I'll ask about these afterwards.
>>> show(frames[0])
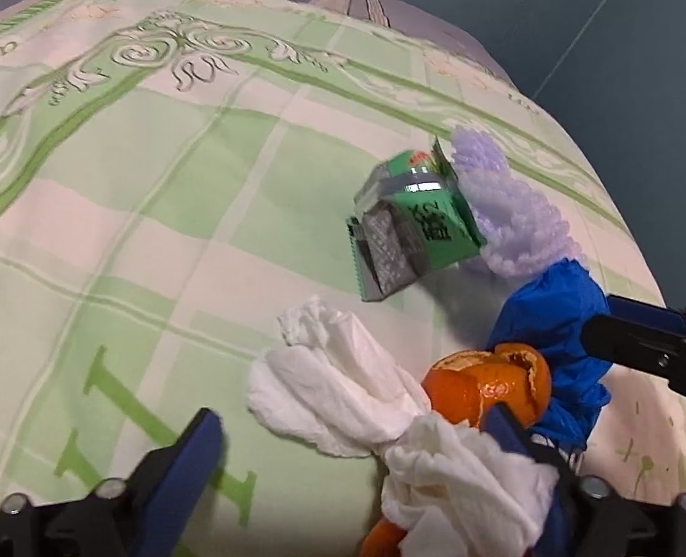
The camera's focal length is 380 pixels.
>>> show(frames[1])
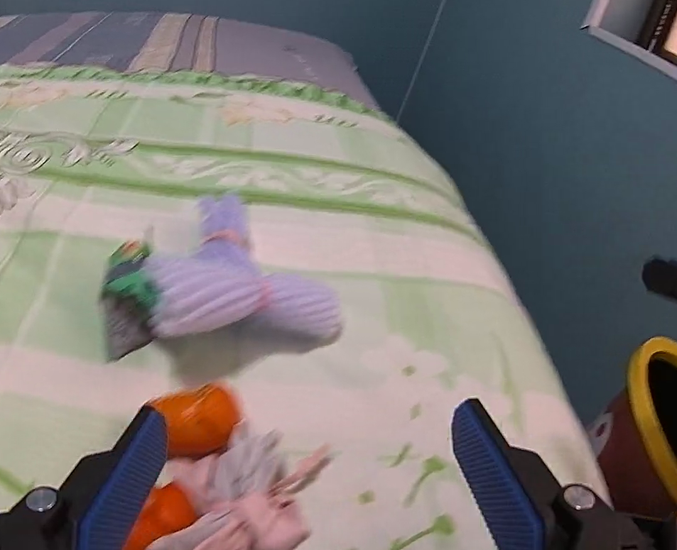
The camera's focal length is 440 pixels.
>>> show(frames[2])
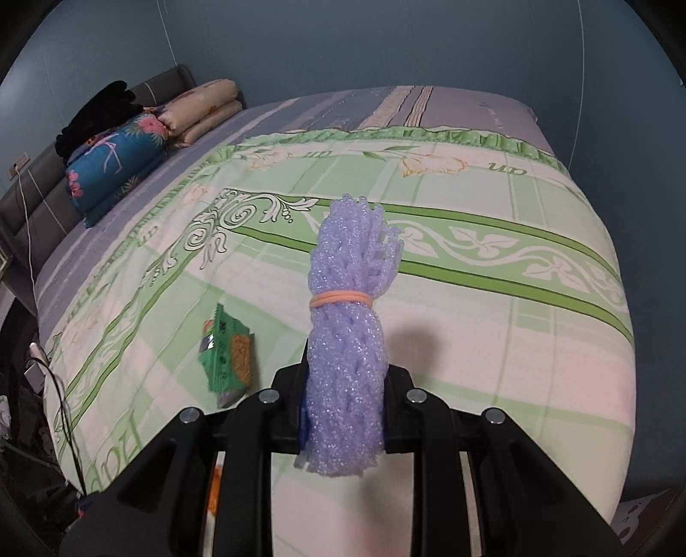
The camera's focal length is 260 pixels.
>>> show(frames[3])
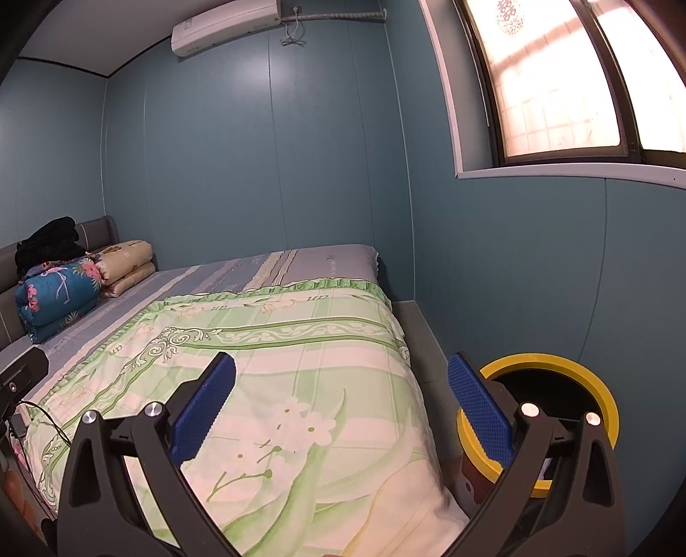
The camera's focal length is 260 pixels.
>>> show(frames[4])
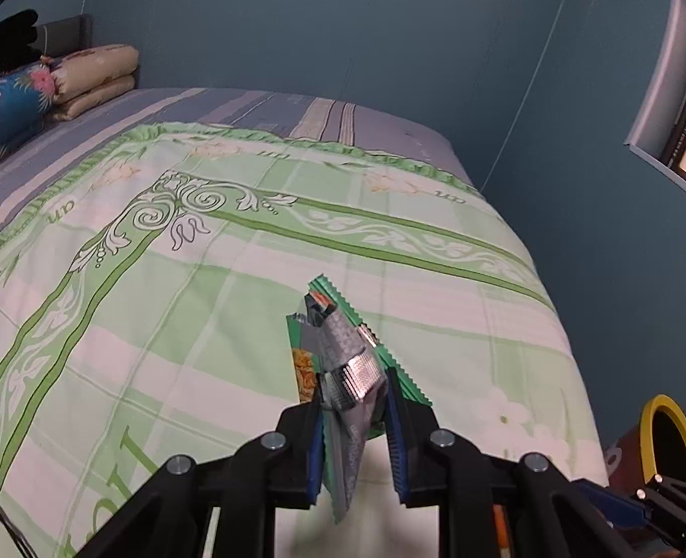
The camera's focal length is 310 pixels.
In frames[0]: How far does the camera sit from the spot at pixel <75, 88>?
The spot at pixel <75, 88> has a depth from the camera of 21.4 cm.
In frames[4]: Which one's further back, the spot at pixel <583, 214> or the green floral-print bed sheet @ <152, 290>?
Of the spot at pixel <583, 214> and the green floral-print bed sheet @ <152, 290>, the one sitting further away is the spot at pixel <583, 214>.
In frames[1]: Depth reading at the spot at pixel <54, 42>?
From where the picture was taken, the spot at pixel <54, 42> is about 84.6 cm away.
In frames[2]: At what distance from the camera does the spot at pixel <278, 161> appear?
The spot at pixel <278, 161> has a depth from the camera of 50.6 cm.
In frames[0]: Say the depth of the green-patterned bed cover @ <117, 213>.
The green-patterned bed cover @ <117, 213> lies at roughly 16.8 cm from the camera.
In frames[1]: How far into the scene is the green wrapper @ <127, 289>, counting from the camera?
Looking through the camera, the green wrapper @ <127, 289> is about 26.2 cm away.
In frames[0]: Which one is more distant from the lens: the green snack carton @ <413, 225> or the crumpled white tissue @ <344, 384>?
In terms of distance to the camera, between the green snack carton @ <413, 225> and the crumpled white tissue @ <344, 384> the larger belongs to the green snack carton.
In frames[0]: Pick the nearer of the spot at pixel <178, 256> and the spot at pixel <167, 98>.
When the spot at pixel <178, 256> and the spot at pixel <167, 98> are compared by distance to the camera, the closer is the spot at pixel <178, 256>.
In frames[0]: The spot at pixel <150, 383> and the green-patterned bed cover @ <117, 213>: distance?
The distance separating the spot at pixel <150, 383> and the green-patterned bed cover @ <117, 213> is roughly 9.6 cm.
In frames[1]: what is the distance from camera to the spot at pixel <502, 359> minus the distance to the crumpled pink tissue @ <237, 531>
The additional distance from the camera to the spot at pixel <502, 359>, beyond the crumpled pink tissue @ <237, 531>, is 17.8 cm.
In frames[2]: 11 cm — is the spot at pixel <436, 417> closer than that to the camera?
Yes
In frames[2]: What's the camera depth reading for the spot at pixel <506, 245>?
From where the picture was taken, the spot at pixel <506, 245> is about 23.4 cm away.
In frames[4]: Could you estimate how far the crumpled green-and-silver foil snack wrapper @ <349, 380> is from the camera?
Along the camera's viewing axis, the crumpled green-and-silver foil snack wrapper @ <349, 380> is 8.7 cm out.
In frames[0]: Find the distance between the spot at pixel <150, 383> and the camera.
The spot at pixel <150, 383> sits 12.5 cm from the camera.
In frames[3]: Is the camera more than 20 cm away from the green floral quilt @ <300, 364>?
Yes
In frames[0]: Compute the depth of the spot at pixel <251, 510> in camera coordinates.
In camera coordinates, the spot at pixel <251, 510> has a depth of 11.0 cm.
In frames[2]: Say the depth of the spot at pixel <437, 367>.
In camera coordinates, the spot at pixel <437, 367> has a depth of 18.8 cm.
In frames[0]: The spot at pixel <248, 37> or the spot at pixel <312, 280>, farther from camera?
In terms of distance to the camera, between the spot at pixel <248, 37> and the spot at pixel <312, 280> the larger belongs to the spot at pixel <248, 37>.
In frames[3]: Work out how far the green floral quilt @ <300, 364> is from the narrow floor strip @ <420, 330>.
Between the green floral quilt @ <300, 364> and the narrow floor strip @ <420, 330>, the distance is 115.0 cm.
